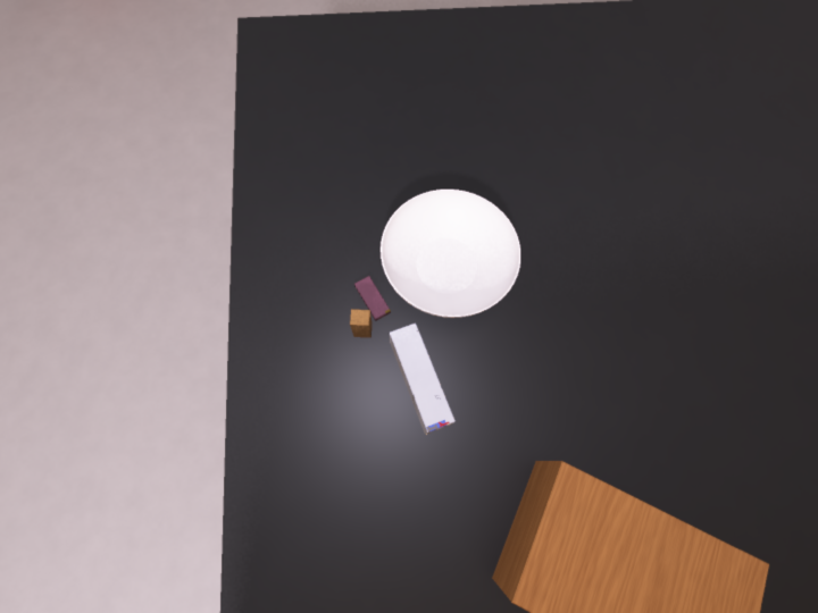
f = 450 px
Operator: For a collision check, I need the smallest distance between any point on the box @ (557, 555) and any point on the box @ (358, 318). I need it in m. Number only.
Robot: 0.22
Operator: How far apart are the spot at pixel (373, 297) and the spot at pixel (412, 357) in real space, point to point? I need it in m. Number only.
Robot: 0.10
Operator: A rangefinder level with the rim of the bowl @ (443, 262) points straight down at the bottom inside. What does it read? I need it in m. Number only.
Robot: 0.04
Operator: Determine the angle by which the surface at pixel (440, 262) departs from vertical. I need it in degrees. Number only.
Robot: 90
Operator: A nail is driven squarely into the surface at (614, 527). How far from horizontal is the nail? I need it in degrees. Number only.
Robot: 90
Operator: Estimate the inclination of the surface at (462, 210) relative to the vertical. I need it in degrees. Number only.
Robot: 44
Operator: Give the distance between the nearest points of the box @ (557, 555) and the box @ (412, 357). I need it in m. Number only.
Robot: 0.10
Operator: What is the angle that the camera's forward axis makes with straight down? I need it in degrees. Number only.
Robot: 19
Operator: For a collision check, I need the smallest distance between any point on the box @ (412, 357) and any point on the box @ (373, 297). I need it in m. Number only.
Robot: 0.03
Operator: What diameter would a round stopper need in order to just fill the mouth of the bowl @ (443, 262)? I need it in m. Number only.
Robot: 0.16
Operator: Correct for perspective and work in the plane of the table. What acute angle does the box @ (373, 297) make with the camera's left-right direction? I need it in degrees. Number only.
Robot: 59
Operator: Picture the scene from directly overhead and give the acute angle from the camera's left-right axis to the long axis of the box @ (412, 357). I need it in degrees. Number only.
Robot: 69
